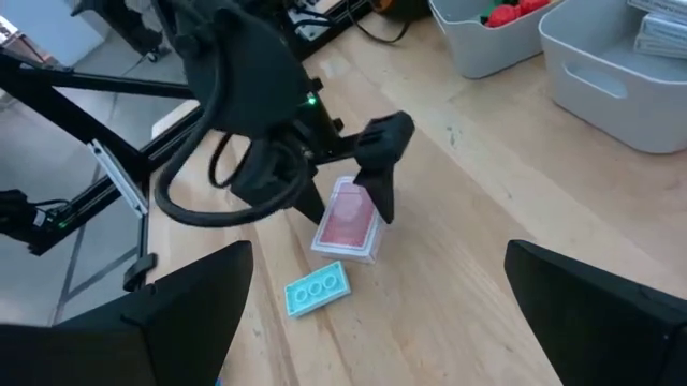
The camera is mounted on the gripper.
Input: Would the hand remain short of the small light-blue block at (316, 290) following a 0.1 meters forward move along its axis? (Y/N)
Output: Y
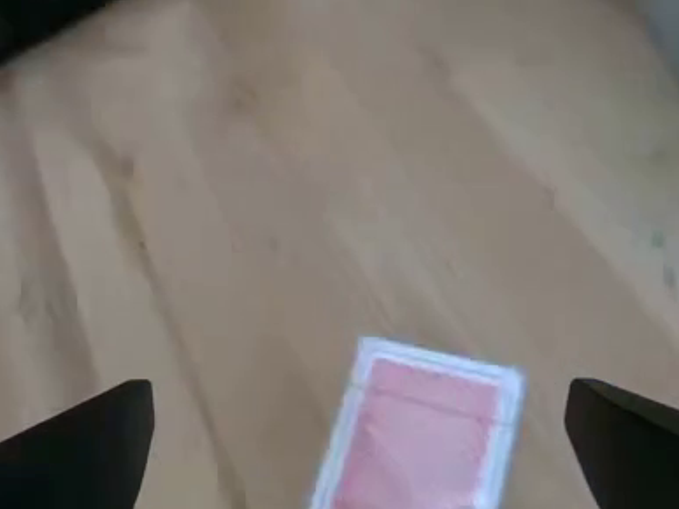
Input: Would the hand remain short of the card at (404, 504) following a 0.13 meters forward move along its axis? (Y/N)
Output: N
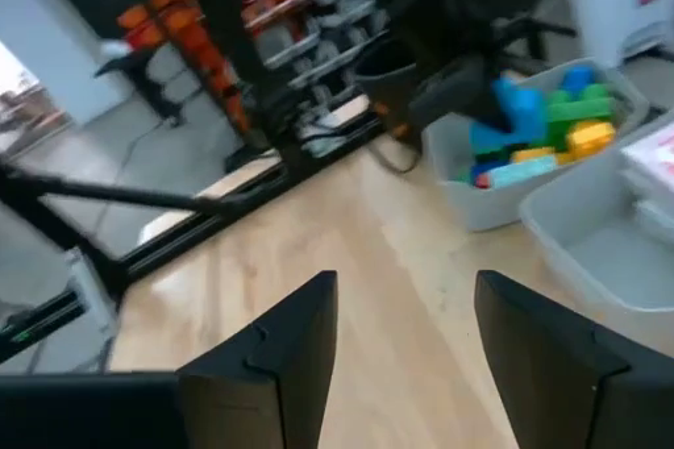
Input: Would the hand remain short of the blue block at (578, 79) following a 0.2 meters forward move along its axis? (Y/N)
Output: Y
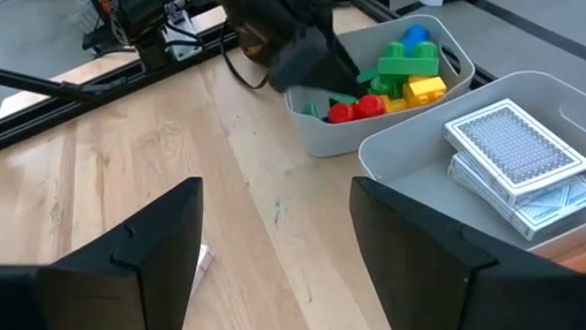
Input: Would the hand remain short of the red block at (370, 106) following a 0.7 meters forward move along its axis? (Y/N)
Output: N
